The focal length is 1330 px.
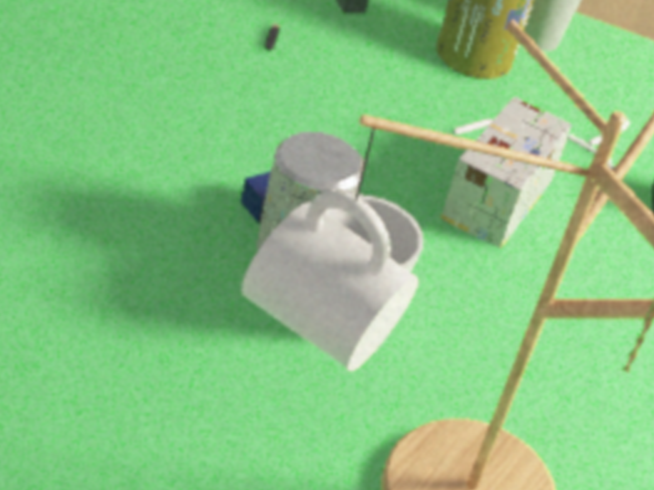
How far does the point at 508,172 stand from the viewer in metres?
1.210

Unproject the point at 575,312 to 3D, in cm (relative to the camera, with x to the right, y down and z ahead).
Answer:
(16.2, 4.4, 87.1)

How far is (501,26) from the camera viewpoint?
4.558ft

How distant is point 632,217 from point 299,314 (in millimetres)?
200

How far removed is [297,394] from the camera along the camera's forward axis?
3.532ft

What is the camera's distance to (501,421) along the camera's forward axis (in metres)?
0.959

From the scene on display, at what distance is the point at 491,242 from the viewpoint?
1246mm

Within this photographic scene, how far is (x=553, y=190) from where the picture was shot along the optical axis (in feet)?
4.348

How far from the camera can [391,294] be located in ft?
2.516

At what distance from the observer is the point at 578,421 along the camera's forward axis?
3.614 feet

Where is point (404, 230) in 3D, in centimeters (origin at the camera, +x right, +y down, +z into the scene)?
(6.3, -1.2, 111.0)

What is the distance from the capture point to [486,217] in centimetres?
123.3

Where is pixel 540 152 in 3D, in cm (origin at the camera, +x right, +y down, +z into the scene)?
(19.8, -8.7, 124.1)
